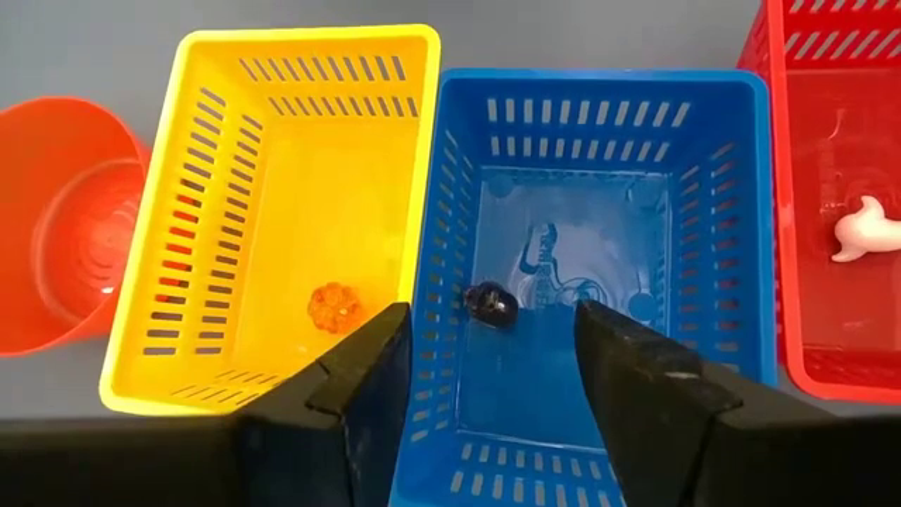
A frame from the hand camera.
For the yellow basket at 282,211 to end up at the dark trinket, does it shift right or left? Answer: right
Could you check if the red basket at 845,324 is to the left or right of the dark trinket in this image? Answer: right
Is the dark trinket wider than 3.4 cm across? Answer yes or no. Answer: no
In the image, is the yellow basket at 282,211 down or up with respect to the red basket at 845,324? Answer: up
